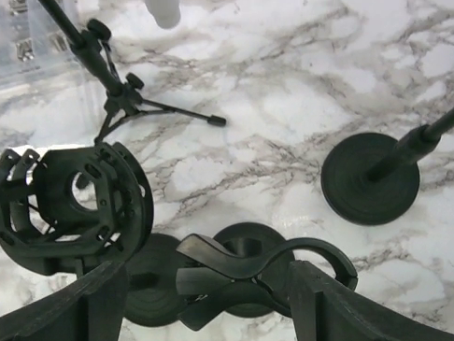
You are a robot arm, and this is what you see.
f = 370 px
Operator: To place the round-based stand @ <365, 203> at the tall tripod stand @ <87, 42>, which direction across the image would it travel, left or right?
[a] left
[b] right
Robot: a
Operator: With respect to the picture, does the tall tripod stand @ <87, 42> head down or up to reach the round-based stand @ <365, 203>?
[a] down
[b] up
Robot: a
